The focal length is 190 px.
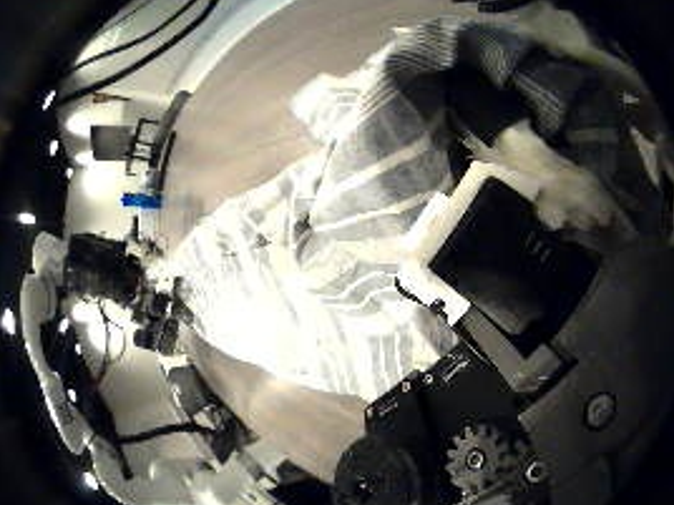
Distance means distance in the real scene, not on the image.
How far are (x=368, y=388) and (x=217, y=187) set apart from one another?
0.402 metres

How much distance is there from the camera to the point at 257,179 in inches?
9.85

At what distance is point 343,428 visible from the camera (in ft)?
0.605

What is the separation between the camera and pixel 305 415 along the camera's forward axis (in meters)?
0.219

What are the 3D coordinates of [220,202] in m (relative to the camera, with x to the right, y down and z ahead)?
(-0.214, -0.094, 0.315)

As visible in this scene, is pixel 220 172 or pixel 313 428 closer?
pixel 313 428

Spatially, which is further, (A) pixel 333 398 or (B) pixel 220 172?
(B) pixel 220 172

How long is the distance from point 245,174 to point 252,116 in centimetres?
10.9

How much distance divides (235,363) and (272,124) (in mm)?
424

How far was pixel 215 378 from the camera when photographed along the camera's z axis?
16.03 inches

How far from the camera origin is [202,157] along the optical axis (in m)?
0.390

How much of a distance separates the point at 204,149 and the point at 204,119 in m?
0.154

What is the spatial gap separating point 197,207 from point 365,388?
19.30 inches

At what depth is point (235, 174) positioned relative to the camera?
0.942 ft

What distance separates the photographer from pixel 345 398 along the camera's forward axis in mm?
181

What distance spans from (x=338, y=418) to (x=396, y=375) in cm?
12.4

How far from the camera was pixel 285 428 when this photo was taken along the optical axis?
25.1 centimetres

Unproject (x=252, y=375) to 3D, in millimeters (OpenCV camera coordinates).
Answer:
(-155, 217, 284)

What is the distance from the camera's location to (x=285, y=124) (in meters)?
0.223

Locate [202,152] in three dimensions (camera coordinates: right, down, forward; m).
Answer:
(-0.345, -0.260, 0.395)
